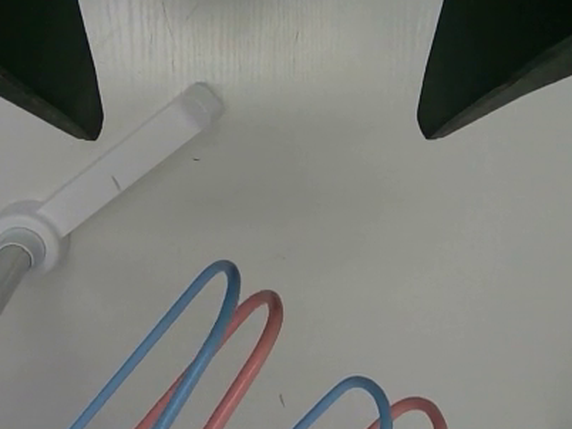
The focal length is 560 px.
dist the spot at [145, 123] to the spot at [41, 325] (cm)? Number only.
20.7

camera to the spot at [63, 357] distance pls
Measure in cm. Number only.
48.4

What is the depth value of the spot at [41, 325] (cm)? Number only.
47.1

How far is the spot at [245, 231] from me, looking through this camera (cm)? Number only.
46.0

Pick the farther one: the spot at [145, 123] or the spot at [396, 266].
spot at [396, 266]

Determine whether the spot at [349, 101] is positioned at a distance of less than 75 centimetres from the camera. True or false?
true

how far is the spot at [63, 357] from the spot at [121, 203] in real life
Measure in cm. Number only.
15.6

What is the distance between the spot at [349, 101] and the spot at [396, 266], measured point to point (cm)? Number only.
15.1

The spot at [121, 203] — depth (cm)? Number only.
44.0

